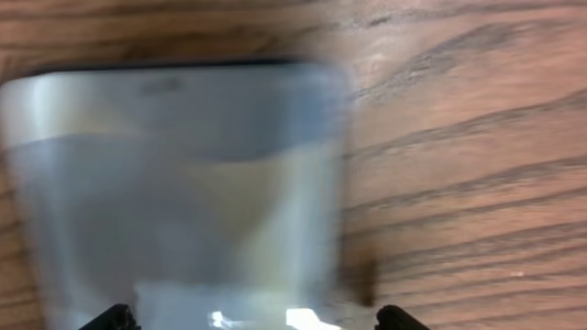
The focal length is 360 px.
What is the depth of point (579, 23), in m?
0.080
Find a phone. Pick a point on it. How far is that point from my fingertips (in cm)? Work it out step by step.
Where the fingertips would meet: at (244, 325), depth ≈ 9.5 cm
Phone: at (175, 157), depth ≈ 9.4 cm
Forward = object depth - fingertip depth = 9.4 - 9.5 = -0.1 cm
Right of the fingertips ≈ -1.8 cm
Down from the fingertips ≈ -4.4 cm
Distance = √(forward² + right² + down²) = √((-0.1)² + (-1.8)² + (-4.4)²) = 4.8 cm
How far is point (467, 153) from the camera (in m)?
0.090
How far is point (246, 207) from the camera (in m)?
0.097
